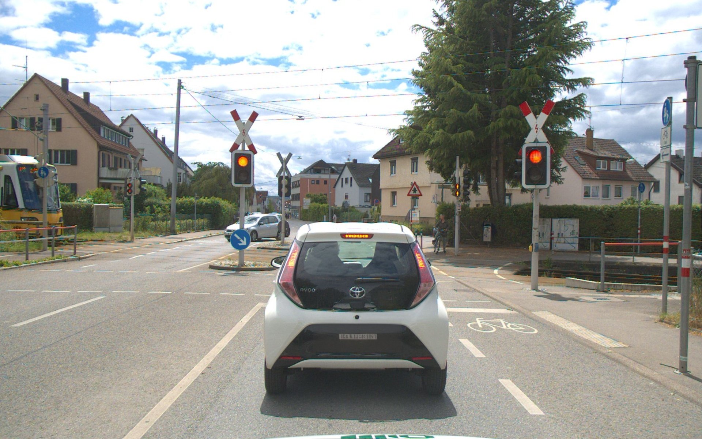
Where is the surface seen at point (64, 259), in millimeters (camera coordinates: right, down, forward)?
(-9530, 1340, 19224)

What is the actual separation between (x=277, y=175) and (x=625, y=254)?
53.7ft

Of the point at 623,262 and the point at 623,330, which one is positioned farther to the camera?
the point at 623,262

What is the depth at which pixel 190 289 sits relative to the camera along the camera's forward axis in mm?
12383

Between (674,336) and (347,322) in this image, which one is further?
(674,336)

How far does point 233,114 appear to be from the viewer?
17.1m

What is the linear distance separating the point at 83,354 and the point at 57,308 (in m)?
3.60

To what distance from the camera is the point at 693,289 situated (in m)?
8.39

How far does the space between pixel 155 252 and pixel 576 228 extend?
17954 millimetres

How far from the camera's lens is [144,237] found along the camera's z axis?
33464 millimetres

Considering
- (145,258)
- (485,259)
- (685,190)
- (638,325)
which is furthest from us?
(685,190)

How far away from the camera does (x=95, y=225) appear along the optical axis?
33.0m

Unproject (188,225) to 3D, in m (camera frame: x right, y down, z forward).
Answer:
(-12.79, 0.71, 44.77)

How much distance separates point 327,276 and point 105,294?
7959 millimetres

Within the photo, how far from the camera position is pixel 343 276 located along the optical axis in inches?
192

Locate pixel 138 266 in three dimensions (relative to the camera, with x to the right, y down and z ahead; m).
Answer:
(-6.60, 1.45, 17.83)

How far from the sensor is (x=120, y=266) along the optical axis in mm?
17615

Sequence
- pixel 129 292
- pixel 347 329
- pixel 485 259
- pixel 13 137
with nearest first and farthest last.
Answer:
pixel 347 329 < pixel 129 292 < pixel 485 259 < pixel 13 137

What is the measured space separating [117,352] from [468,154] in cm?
2147

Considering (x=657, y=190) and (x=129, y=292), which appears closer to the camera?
(x=129, y=292)

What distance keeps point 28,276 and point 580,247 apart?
21.6 meters

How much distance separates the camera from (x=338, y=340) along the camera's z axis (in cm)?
477

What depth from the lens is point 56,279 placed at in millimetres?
13812
